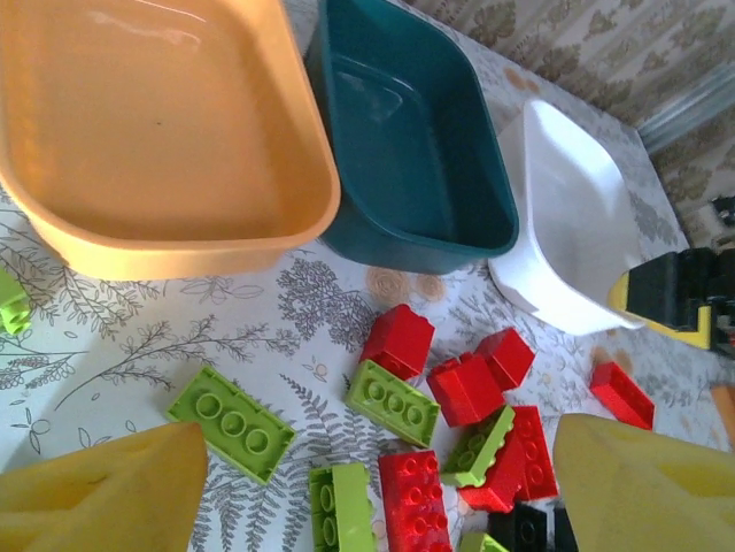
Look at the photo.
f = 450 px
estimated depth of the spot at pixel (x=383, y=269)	0.35 m
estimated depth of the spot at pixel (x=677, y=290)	0.34 m
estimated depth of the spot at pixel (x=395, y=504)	0.26 m
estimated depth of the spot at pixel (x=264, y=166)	0.32 m
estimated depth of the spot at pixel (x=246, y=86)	0.34 m
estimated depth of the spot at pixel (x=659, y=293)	0.35 m
